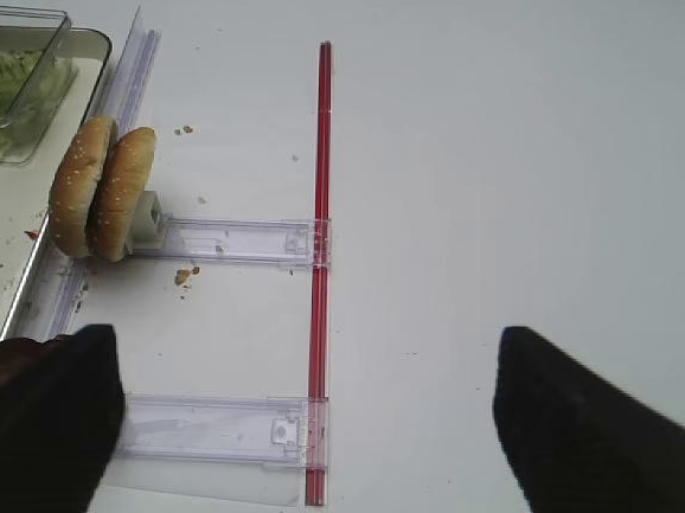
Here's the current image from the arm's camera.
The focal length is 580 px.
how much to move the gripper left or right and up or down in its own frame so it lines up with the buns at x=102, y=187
left 11.9 centimetres, down 3.8 centimetres
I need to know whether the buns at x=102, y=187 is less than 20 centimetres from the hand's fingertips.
no
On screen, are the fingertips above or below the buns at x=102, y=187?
below
